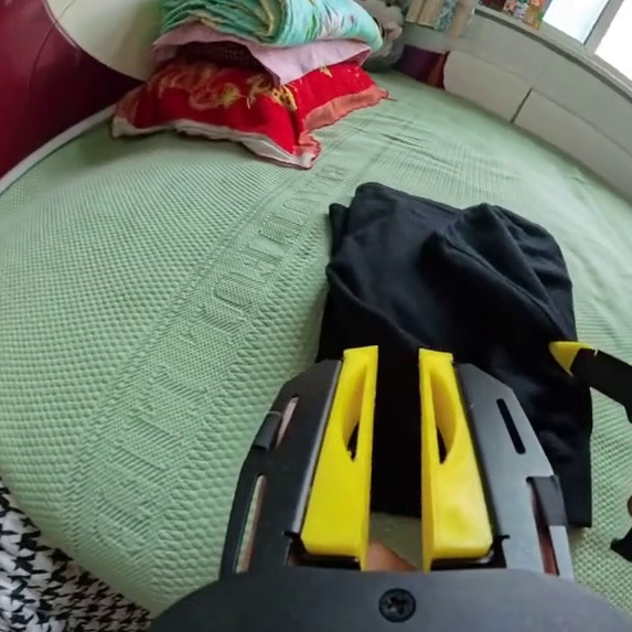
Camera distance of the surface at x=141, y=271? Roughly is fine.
Close to 26 cm.
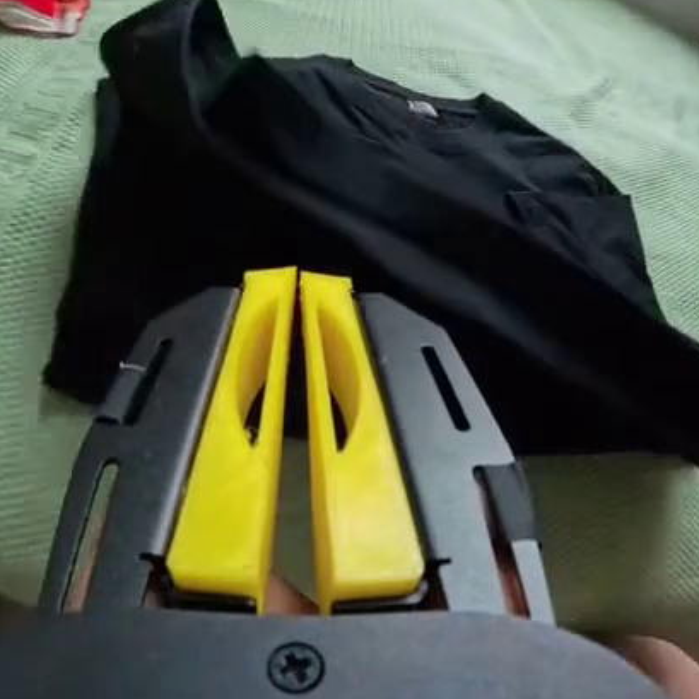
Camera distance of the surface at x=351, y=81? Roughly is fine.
Close to 38 cm.
